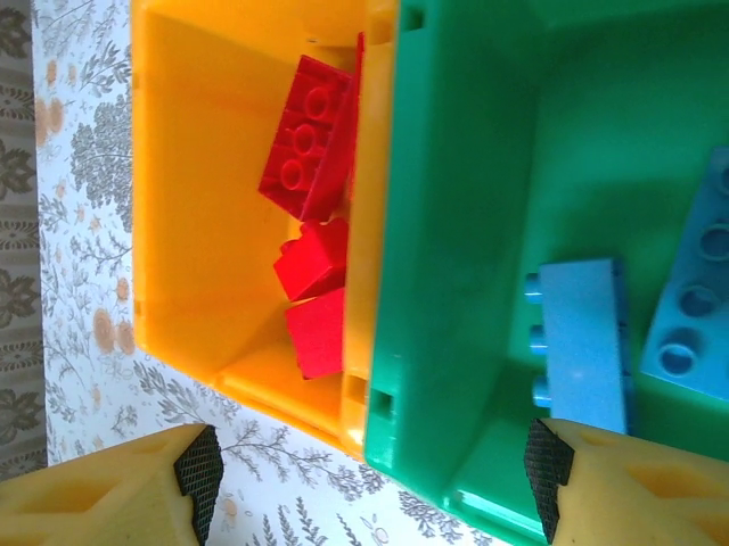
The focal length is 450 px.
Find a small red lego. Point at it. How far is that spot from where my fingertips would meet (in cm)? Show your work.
Where the fingertips would meet: at (373, 441), depth ≈ 9.3 cm
Small red lego: at (310, 267), depth ≈ 18.2 cm
Ahead = object depth - fingertip depth = 18.2 - 9.3 = 8.9 cm
Right of the fingertips ≈ -2.5 cm
Down from the fingertips ≈ -3.8 cm
Total distance = sqrt(ahead^2 + right^2 + down^2) = sqrt(8.9^2 + (-2.5)^2 + (-3.8)^2) = 10.0 cm
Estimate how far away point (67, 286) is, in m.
0.420
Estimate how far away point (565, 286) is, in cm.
12.4
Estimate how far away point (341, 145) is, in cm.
18.4
